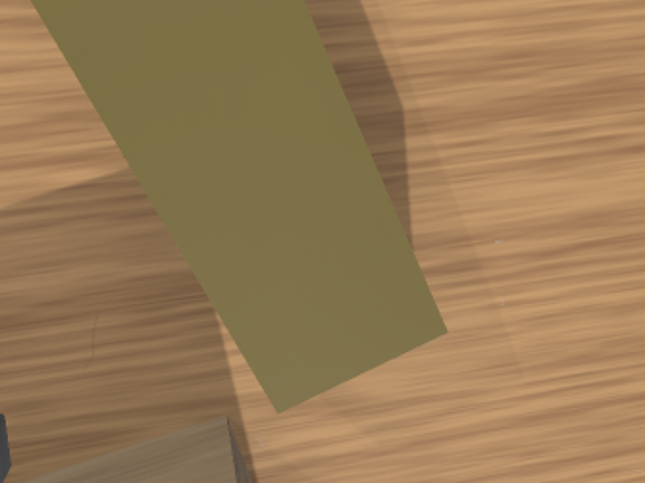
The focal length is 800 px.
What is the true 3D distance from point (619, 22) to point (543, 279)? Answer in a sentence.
The distance of point (619, 22) from point (543, 279) is about 6.5 centimetres.
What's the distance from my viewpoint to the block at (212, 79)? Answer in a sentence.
The estimated depth of the block at (212, 79) from the camera is 14.3 centimetres.
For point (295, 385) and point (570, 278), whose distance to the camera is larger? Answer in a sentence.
When point (295, 385) and point (570, 278) are compared by camera distance, the farther is point (570, 278).
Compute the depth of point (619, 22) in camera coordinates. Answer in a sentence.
The camera is separated from point (619, 22) by 18.0 centimetres.
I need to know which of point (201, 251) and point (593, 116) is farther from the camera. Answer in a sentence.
Of point (201, 251) and point (593, 116), the more distant from the viewpoint is point (593, 116).
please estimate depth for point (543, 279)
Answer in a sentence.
From where the picture was taken, point (543, 279) is about 20.6 centimetres away.
